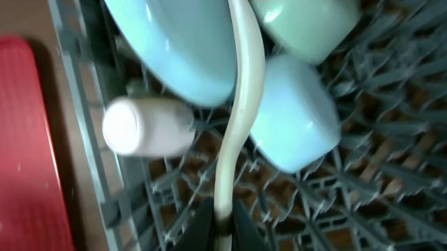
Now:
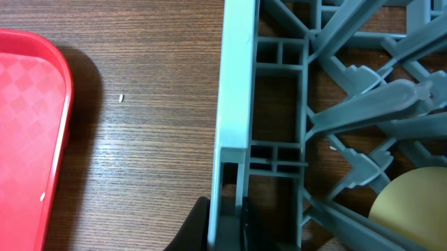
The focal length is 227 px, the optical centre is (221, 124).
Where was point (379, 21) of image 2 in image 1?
out of view
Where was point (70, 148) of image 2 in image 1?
[45, 83]
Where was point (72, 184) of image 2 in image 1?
[52, 98]
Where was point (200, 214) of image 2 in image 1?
on the gripper
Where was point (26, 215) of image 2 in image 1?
[38, 118]
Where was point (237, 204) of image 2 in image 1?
on the gripper
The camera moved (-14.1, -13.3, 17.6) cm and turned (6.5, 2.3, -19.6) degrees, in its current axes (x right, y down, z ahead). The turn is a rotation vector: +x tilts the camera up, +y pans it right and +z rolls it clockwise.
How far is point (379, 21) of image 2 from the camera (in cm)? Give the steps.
Match in image 1: out of view, so can't triangulate
Depth by eye ≈ 16.7 cm
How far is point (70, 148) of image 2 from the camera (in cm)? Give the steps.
Match in image 1: (45, 83)
Lens distortion: small
Corrected for the turn = (45, 83) rotated by (-6.5, -2.3, 19.6) degrees = (55, 50)
Shift in y = 50 − 148 = -98 px
Pixels from centre = 50 − 124 = -74 px
Depth = (focal length × move down − pixels from centre × move ahead) ÷ shift = (227 × (-13.3) − (-74) × 17.6) ÷ (-98) = (-3019.1 − (-1302.4)) ÷ (-98) = -1716.7 ÷ (-98) = 17.5 cm
